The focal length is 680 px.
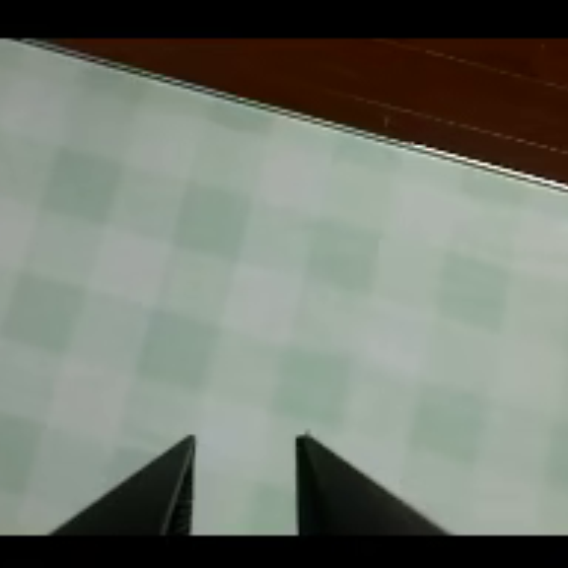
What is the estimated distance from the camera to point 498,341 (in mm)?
400

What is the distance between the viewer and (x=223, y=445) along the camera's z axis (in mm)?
365

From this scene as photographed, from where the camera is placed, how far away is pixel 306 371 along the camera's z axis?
382 millimetres

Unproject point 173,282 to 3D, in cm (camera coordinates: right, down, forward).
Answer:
(-6.4, -0.1, 38.6)

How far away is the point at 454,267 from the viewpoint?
1.345 feet

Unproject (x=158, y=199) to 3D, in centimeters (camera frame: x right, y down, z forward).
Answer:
(-7.4, -5.0, 40.0)

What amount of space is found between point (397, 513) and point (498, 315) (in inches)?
11.18

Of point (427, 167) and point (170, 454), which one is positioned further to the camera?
point (427, 167)

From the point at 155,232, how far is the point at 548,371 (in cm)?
24.0

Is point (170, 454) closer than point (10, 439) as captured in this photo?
Yes

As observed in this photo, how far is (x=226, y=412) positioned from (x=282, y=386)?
0.114 feet

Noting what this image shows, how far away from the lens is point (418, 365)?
0.39 m

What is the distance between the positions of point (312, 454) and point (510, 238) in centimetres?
28.3

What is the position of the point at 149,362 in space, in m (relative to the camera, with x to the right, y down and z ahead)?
(-0.075, 0.044, 0.373)

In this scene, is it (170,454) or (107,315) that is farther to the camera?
(107,315)

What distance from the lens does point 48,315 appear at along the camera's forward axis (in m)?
0.37

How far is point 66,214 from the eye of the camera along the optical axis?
39.0 cm

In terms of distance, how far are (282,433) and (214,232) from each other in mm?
123

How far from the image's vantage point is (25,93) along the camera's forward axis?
0.41 metres

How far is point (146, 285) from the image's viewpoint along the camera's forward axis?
1.260ft

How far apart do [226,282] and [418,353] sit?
117 millimetres
